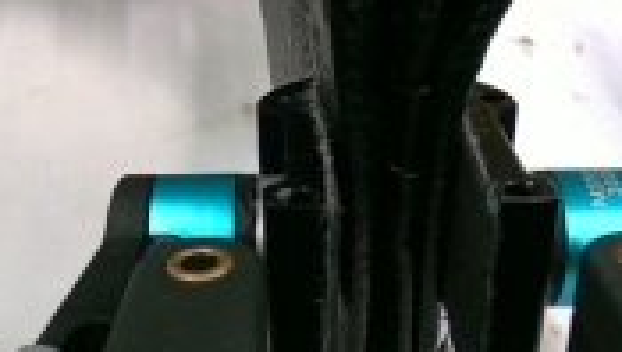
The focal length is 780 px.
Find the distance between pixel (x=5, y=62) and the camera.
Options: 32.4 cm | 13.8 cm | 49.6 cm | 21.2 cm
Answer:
32.4 cm
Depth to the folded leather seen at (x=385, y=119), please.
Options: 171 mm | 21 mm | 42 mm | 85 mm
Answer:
85 mm
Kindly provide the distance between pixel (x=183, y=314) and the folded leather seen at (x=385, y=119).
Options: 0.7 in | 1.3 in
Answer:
1.3 in
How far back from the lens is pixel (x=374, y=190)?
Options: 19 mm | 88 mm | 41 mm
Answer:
88 mm
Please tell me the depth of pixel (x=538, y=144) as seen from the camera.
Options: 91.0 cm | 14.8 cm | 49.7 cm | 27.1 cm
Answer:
27.1 cm
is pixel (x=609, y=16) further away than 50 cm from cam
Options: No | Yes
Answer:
No
